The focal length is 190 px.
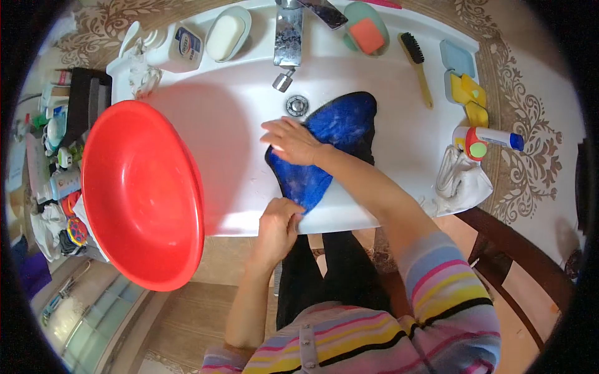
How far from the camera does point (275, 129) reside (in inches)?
17.77

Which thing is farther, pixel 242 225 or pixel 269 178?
pixel 269 178

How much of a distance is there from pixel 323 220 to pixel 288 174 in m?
0.139

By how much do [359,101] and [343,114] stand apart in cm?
5.7

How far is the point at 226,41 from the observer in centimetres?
23.6

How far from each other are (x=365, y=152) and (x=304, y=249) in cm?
53.8

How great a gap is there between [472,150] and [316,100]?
0.410 metres

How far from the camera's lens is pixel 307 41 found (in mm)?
309

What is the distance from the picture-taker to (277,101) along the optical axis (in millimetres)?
470

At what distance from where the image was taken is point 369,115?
0.456 metres

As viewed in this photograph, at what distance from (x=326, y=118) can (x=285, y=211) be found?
0.288 meters

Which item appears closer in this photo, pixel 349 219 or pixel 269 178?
pixel 349 219

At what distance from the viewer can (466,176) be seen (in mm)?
283

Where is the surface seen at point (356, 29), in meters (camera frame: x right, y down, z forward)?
(0.103, -0.278, 0.243)

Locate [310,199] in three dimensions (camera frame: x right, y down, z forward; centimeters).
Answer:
(2.4, 2.5, 39.7)

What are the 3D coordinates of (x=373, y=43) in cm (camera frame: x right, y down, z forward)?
(13.5, -26.0, 25.5)

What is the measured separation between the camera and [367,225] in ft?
1.266

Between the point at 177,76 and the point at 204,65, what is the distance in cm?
6.8

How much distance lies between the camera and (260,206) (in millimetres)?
417

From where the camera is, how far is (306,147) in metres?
0.426
